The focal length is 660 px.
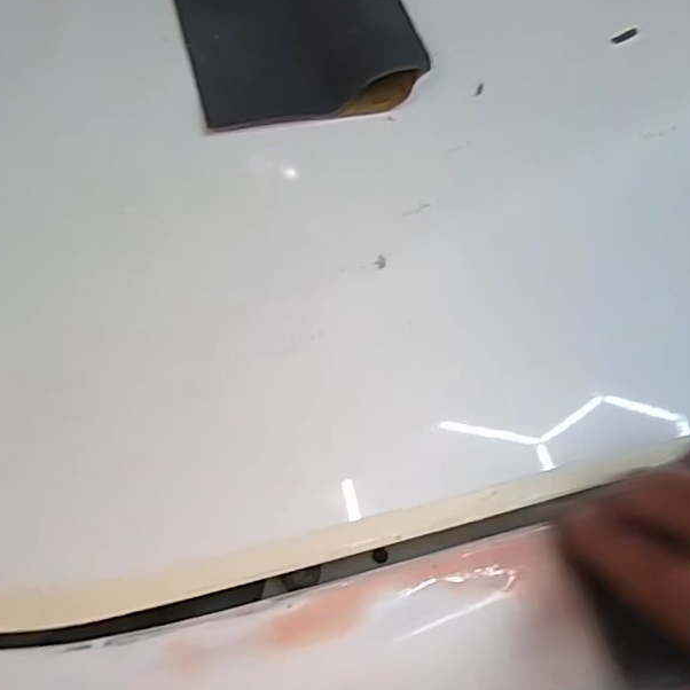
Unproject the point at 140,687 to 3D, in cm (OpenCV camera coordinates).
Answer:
(-6.5, 10.9, 20.3)

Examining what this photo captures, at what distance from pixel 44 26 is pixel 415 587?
1.063ft

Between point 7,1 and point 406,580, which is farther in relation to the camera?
point 7,1

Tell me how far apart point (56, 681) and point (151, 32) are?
0.304m

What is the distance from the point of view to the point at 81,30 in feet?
1.143

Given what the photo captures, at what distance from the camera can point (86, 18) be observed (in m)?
0.355

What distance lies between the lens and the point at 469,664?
0.743 ft

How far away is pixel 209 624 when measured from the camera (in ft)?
0.690

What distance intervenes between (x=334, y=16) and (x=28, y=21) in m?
0.154

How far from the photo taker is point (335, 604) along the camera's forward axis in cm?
21.8

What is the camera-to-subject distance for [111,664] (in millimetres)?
203

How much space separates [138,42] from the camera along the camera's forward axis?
34.6 cm

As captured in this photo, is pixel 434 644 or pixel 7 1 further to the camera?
pixel 7 1

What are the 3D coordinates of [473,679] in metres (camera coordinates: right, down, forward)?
(0.047, 0.121, 0.228)

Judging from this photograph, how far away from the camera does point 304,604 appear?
0.708ft

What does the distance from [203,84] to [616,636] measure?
0.978 ft

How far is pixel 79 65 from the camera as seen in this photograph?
13.05 inches

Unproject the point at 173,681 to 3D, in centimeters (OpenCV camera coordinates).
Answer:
(-5.5, 10.8, 20.5)

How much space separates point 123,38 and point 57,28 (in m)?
0.033
